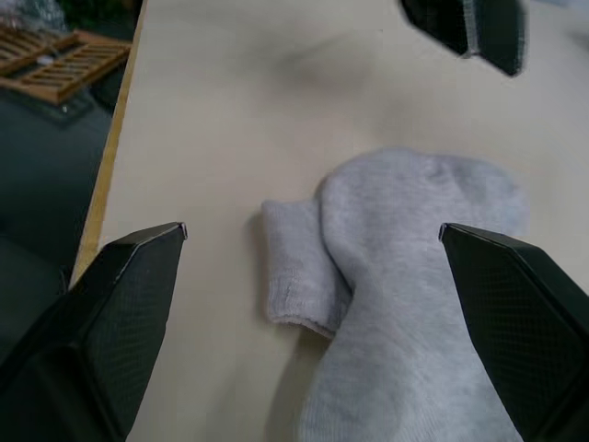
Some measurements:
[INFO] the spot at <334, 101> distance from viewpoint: 25 cm
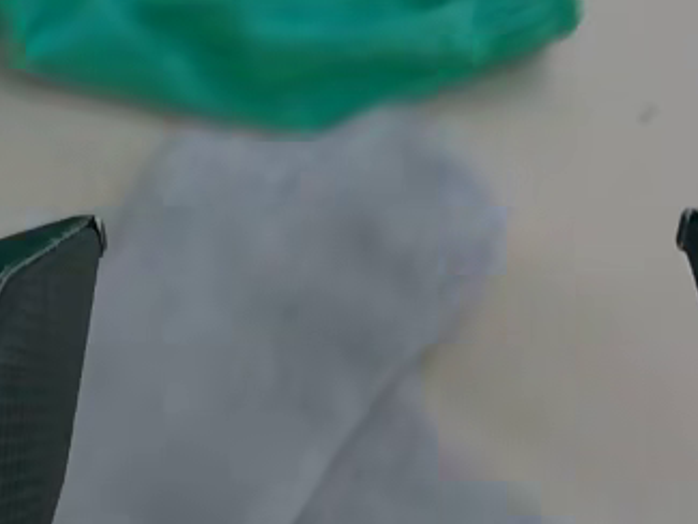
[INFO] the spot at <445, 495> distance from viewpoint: 16 cm
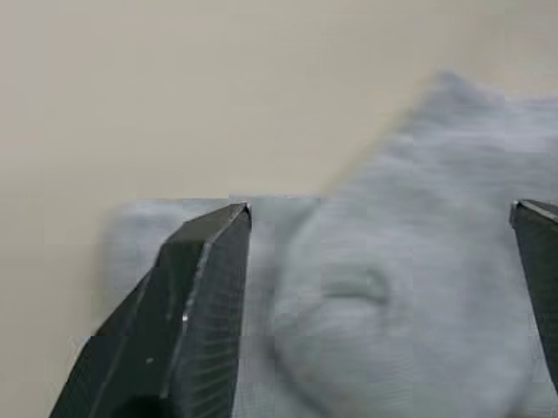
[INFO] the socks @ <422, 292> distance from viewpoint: 17 cm
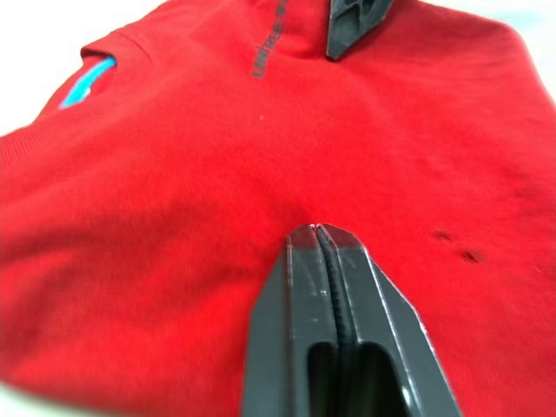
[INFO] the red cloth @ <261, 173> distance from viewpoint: 10 cm
